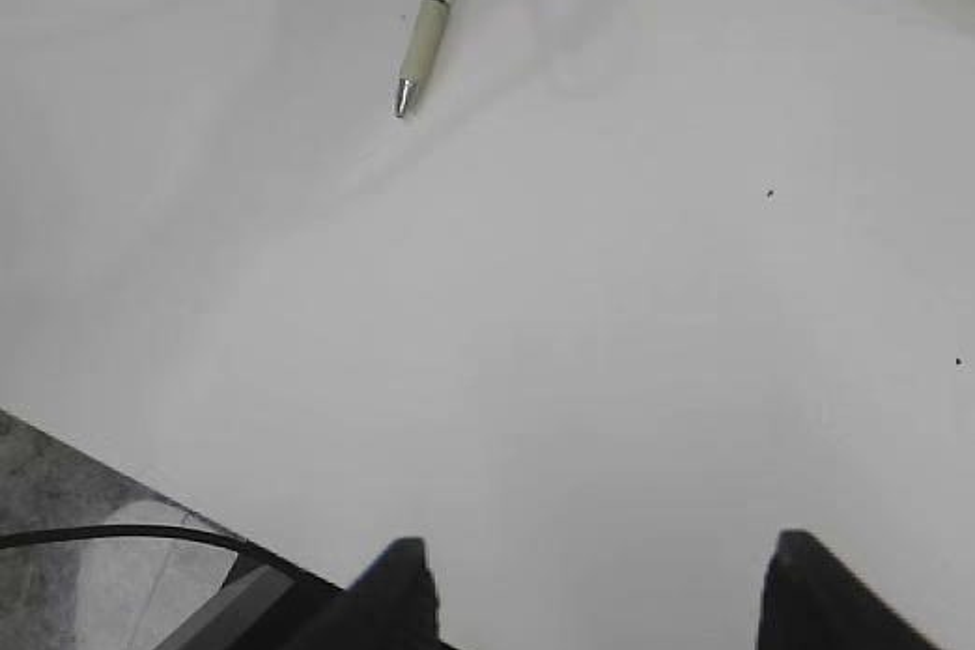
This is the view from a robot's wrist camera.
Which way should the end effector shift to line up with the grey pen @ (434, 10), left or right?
Hmm, left.

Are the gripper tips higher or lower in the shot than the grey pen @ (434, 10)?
The gripper tips are lower in the shot.

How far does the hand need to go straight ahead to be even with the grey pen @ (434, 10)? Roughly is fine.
Still 14in.

